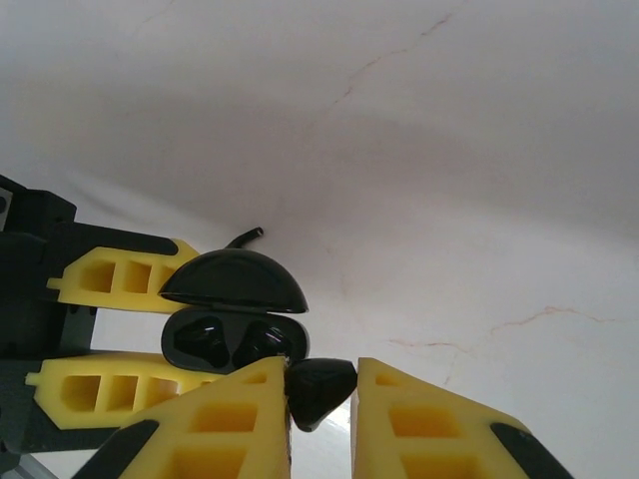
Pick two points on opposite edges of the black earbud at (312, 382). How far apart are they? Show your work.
Actual size ≈ 1.3 cm
Edge pixels: (294, 363), (336, 408)
Apparent size = √((336 - 294)² + (408 - 363)²) = 62 px
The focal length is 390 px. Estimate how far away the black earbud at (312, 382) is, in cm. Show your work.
Depth = focal length · actual size / apparent size = 390 · 1.3 / 62 = 8.2 cm
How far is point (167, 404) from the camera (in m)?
0.069
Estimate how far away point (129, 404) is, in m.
0.124
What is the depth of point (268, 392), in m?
0.073
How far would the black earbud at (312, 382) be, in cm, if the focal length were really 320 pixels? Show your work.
Depth = focal length · actual size / apparent size = 320 · 1.3 / 62 = 6.7 cm
